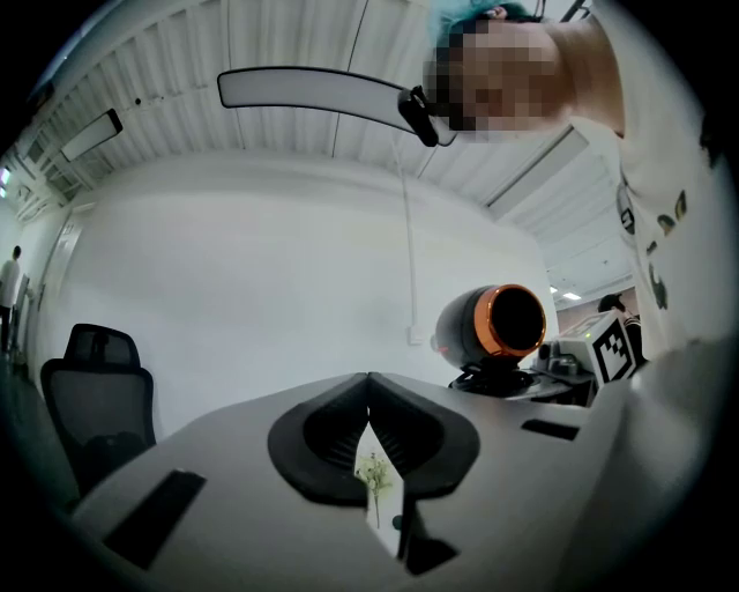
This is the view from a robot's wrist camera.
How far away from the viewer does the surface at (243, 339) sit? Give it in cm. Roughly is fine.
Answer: approx. 62 cm
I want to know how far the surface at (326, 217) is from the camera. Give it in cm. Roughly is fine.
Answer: approx. 87 cm
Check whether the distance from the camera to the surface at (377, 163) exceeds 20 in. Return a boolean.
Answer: true
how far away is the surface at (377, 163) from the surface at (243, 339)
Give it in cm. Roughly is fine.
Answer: approx. 136 cm
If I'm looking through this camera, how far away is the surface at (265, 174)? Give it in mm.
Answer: approx. 852 mm
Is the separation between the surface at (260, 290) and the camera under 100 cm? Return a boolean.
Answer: true
